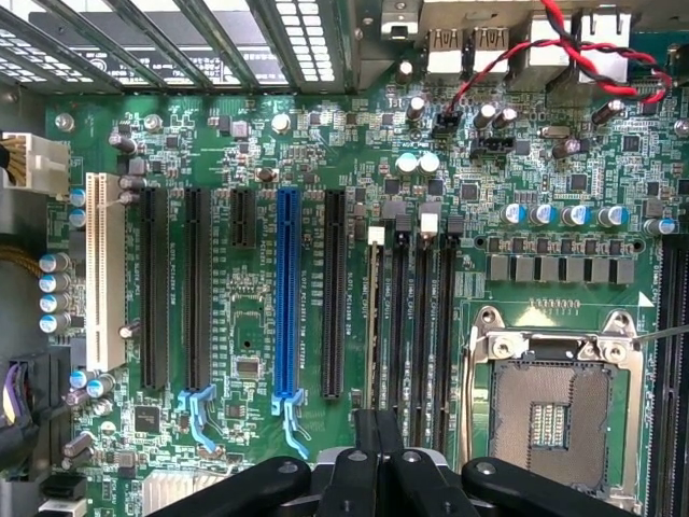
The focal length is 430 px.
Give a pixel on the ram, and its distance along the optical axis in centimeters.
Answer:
[375,322], 18.9 centimeters

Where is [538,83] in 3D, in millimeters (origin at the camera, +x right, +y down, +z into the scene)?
(80, -74, 173)

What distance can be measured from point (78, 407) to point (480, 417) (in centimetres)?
18.9

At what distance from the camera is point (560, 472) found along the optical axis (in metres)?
0.19

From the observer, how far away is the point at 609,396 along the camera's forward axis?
0.603 feet

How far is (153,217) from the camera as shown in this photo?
18.4 cm

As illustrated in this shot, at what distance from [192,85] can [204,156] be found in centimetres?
3.1

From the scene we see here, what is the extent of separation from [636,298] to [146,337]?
21.6 cm

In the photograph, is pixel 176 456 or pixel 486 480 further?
pixel 176 456

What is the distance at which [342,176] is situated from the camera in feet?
0.62

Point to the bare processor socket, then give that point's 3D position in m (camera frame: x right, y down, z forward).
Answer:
(554, 405), at (0.094, 0.063, 0.187)

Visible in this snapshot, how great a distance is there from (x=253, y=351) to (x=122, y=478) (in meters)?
0.09

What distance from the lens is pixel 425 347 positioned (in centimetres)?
18.7

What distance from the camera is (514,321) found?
18.7cm

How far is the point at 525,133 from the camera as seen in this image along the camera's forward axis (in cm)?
18.3

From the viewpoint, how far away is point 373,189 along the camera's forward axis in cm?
18.9

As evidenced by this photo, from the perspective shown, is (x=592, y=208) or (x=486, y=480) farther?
(x=592, y=208)

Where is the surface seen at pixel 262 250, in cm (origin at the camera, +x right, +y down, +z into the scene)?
(-3.7, -0.6, 19.3)
